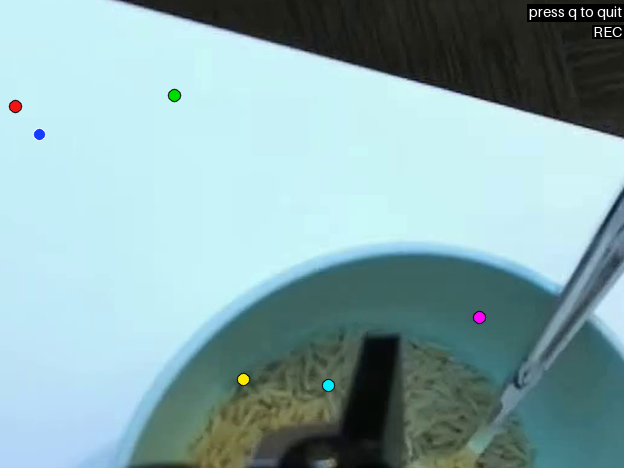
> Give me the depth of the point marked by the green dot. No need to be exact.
approximately 30 cm
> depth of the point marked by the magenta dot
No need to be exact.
approximately 27 cm
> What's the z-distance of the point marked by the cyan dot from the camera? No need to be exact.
approximately 29 cm
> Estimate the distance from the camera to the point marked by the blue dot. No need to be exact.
approximately 29 cm
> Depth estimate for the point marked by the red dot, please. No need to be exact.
approximately 29 cm
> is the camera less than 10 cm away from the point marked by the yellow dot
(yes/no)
no
